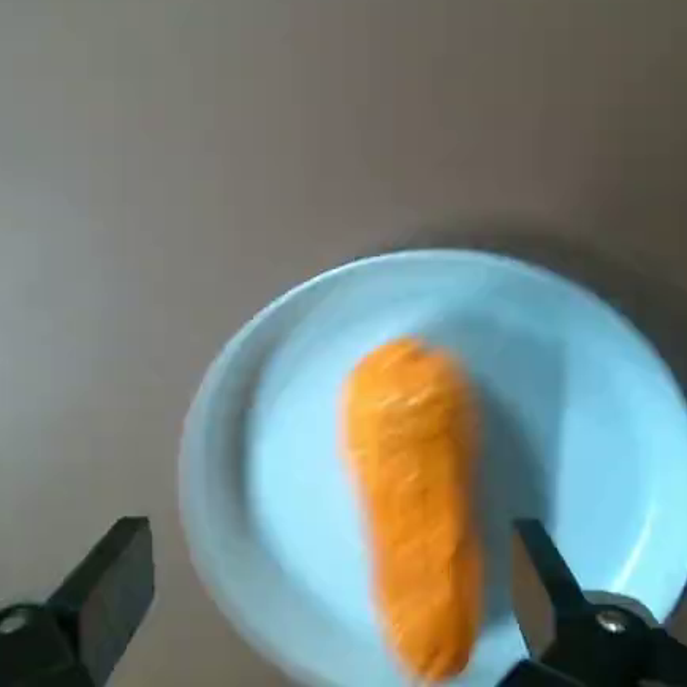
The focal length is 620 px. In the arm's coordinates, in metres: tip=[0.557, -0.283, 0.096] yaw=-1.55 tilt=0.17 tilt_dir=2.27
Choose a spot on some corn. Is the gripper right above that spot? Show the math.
Corn: at (418, 562)
Spot straight below the gripper: (362, 444)
Error right in the picture ≈ 0.019 m
Error up in the picture ≈ -0.043 m
Picture right, in the arm's axes = (cos(yaw), sin(yaw)) = (cos(-1.55), sin(-1.55)) = (0.021, -1.000)
Picture up, in the arm's axes = (-sin(yaw), cos(yaw)) = (1.000, 0.021)
Move = error right × picture right + error up × picture up = 0.019 × (0.021, -1.000) + (-0.043) × (1.000, 0.021) = (-0.043, -0.020) m
Target = tip + move = (0.557, -0.283) + (-0.043, -0.020) = (0.514, -0.303) m
Length of the move = √((-0.043)² + (-0.020)²) = 0.047 m
Lined up (within 0.02 m)? 0.047 ≥ 0.02, so no
